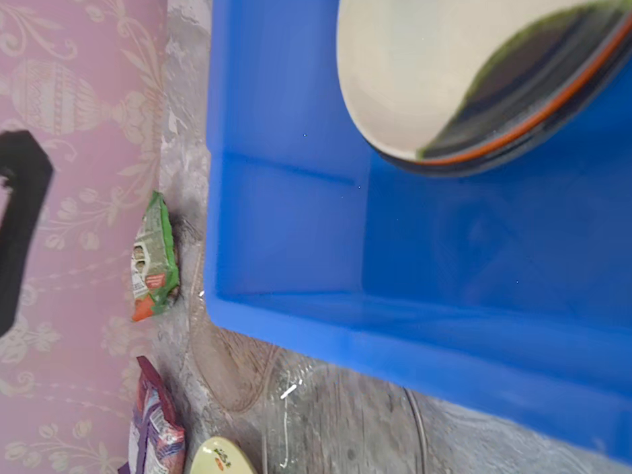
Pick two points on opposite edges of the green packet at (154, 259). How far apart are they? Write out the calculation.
Physical span: about 12.7 cm
Edges: (153, 192), (155, 314)
Apparent span = sqrt((155 - 153)^2 + (314 - 192)^2) = 122 px
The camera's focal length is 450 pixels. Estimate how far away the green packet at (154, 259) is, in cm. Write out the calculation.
Depth = focal length * physical span / apparent span = 450 * 12.7 / 122 = 46.8 cm
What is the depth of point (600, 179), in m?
0.168
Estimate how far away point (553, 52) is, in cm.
14.5
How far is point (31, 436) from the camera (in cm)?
56.9
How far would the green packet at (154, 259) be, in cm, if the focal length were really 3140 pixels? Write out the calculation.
Depth = focal length * physical span / apparent span = 3140 * 12.7 / 122 = 326.9 cm
